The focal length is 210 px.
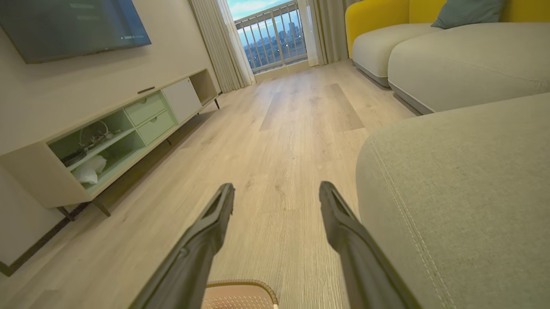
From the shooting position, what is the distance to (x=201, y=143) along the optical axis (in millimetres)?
1776

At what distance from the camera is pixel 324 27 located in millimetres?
3215

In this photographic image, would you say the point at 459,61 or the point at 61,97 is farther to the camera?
the point at 61,97

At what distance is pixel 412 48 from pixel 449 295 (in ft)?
4.337

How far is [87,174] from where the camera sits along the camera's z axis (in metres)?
1.121

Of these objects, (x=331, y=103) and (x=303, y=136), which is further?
(x=331, y=103)

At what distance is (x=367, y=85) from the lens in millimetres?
1873

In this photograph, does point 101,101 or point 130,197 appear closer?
point 130,197

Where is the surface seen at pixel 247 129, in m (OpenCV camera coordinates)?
(-0.225, -0.209, 1.772)

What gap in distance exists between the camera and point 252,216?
2.860 ft

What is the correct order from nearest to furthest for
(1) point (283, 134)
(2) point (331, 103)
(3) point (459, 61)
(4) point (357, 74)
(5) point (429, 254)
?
(5) point (429, 254) < (3) point (459, 61) < (1) point (283, 134) < (2) point (331, 103) < (4) point (357, 74)

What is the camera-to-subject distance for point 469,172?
0.279 m

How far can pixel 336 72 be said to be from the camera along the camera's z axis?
2.627 metres

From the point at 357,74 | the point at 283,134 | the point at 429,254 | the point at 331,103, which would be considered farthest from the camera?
the point at 357,74

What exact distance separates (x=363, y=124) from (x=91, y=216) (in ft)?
5.644

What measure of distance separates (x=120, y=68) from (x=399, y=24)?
2799mm

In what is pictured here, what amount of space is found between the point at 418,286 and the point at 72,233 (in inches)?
63.15

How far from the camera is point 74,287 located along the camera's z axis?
80.0 centimetres

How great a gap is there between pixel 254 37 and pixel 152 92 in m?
2.531

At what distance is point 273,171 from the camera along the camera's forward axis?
111.2cm

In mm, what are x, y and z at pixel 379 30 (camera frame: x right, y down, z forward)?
(1075, -1282, 2166)

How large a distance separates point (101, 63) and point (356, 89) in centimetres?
209.5

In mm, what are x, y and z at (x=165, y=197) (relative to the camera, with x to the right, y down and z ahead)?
(-611, 240, 1196)
